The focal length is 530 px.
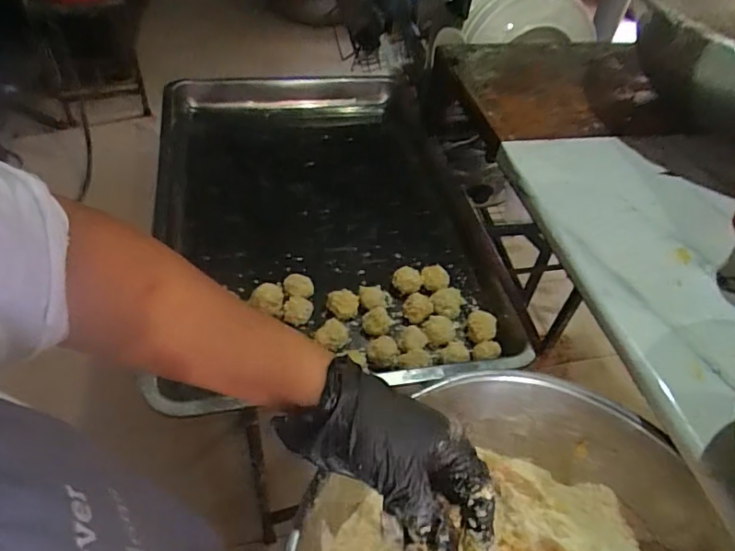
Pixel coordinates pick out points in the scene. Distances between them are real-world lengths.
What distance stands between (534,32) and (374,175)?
353 mm

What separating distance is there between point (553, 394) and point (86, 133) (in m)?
2.12

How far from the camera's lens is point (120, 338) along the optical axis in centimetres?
31.5

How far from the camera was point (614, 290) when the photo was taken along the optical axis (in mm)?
466

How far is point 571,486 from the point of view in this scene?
1.468ft

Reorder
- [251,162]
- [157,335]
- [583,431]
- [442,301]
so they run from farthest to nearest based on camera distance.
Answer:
1. [251,162]
2. [442,301]
3. [583,431]
4. [157,335]

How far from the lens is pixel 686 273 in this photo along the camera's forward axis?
47.9 cm

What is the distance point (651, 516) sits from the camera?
412 millimetres

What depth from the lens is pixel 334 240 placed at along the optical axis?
2.292 feet

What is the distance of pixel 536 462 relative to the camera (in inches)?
18.08

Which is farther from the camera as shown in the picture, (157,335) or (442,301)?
(442,301)

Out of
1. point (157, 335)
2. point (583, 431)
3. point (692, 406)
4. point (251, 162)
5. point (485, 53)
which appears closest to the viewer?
point (157, 335)

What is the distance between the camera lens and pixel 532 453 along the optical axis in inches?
18.05

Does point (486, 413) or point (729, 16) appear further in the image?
point (729, 16)

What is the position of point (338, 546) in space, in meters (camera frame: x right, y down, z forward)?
(-0.021, 0.196, 0.383)

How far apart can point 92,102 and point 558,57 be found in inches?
71.44

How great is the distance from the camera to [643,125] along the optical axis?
2.315 ft

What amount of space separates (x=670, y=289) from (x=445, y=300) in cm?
22.7

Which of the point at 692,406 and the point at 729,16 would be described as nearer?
the point at 692,406

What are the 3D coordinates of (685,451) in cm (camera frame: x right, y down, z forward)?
(22.5, 12.4, 37.4)

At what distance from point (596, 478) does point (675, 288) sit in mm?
177

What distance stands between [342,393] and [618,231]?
0.35 meters

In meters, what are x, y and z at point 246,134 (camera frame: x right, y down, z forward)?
(-0.203, -0.235, 0.885)
